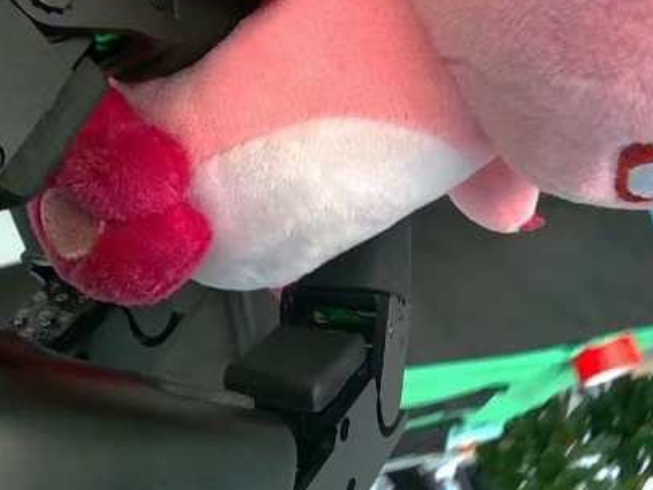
From where the picture was taken, the surface at (505,352) is about 84.7 centimeters away.
Of the surface at (299,94) and the surface at (579,232), the more distant from the viewpoint is the surface at (579,232).
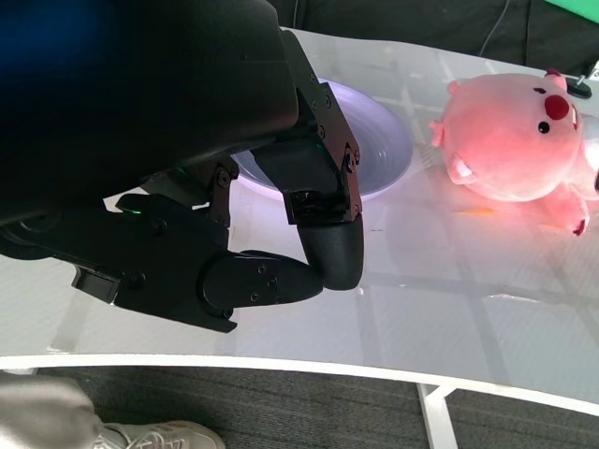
From where the picture was taken, the surface at (241,301) is about 10.9 centimeters away.
Of the surface at (436,84) and the surface at (72,306), the more distant from the viewpoint is the surface at (436,84).
